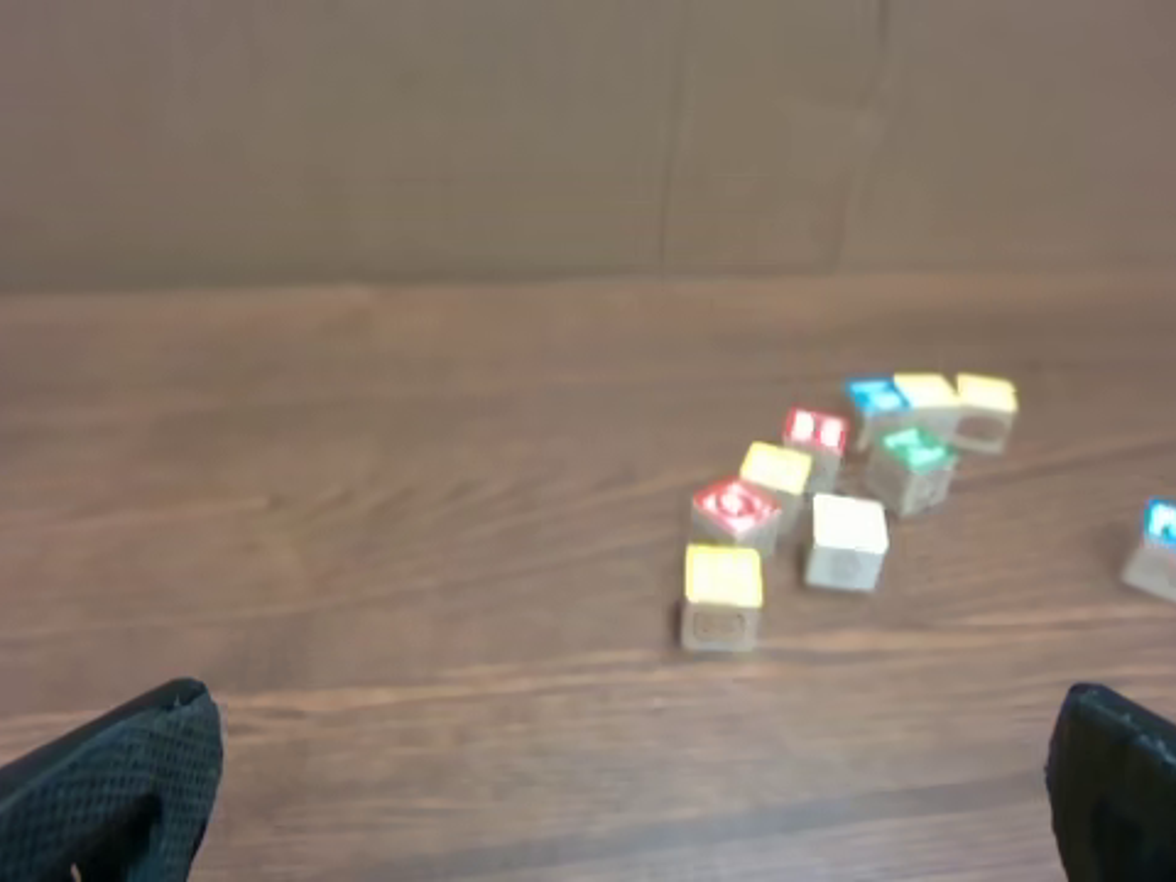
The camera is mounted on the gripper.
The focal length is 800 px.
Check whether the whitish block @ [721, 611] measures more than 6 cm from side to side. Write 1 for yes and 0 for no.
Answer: 0
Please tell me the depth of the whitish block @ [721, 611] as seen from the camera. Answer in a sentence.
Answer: The picture puts the whitish block @ [721, 611] at a depth of 31.2 cm.
